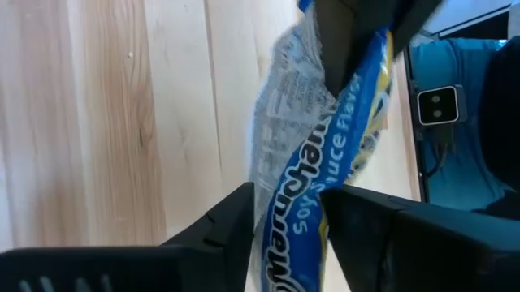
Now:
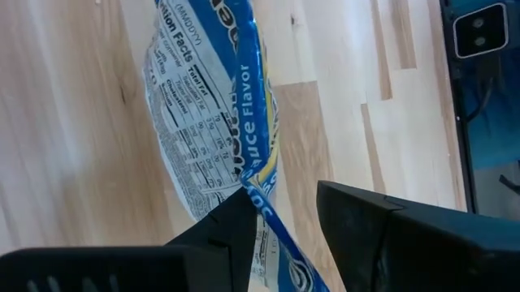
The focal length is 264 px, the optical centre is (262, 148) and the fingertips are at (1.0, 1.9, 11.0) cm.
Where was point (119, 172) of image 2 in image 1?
[127, 209]
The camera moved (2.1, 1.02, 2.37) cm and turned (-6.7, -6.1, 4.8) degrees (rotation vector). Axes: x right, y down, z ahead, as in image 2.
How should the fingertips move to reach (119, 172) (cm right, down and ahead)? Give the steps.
Same point in image 1: (127, 209)
Lens distortion: small
Without the rotation = (127, 209) rotated by (6.7, 6.1, -4.8) degrees = (167, 184)
Parallax in x = 167 - 119 = 48 px
Pixels from centre = 167 - 262 = -95 px
Depth = (focal length * move right - pixels from centre * move ahead) / parallax = (264 * 2.1 - (-95) * 2.37) / 48 = (554.4 - (-225.15)) / 48 = 779.55 / 48 = 16.2 cm
Right of the camera = (x - centre x) * depth / focal length = (119 - 262) * 16.2 / 264 = -8.8 cm
Down from the camera = (y - centre y) * depth / focal length = (172 - 148) * 16.2 / 264 = 1.5 cm
Offset = (right, down, depth) - fingertips = (-8.8, 1.5, 16.2) - (1.0, 1.9, 11.0) = (-9.8, -0.4, 5.2) cm
Between the fingers? no
